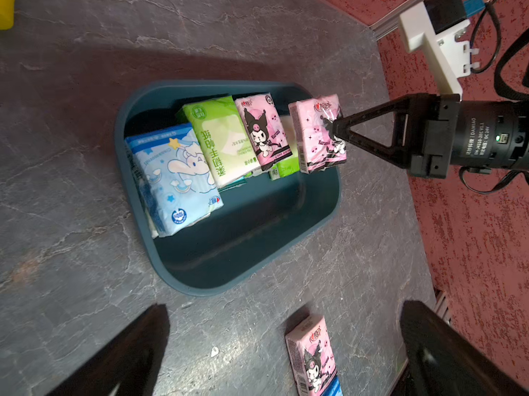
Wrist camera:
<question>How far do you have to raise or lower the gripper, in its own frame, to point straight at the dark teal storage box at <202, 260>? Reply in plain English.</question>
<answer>The up/down move of the end effector in its own frame that lines it up with the dark teal storage box at <202, 260> is 9.4 cm down.</answer>
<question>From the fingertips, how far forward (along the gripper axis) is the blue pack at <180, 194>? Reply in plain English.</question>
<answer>9.9 cm or so.</answer>
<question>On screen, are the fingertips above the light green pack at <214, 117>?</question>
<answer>No.</answer>
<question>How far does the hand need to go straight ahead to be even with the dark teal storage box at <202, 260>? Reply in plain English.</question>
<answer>That'd be 12.2 cm.</answer>
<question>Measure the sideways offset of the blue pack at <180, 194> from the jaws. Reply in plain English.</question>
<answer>I'd say 8.0 cm left.</answer>
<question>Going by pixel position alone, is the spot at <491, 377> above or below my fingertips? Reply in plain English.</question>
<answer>In the picture, the spot at <491, 377> is below the fingertips.</answer>
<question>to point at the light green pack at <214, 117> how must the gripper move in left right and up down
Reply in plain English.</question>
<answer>6.5 cm left and 3.1 cm up in the end effector's frame.</answer>
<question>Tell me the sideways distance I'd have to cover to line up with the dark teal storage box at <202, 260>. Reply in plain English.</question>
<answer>Around 8.3 cm left.</answer>
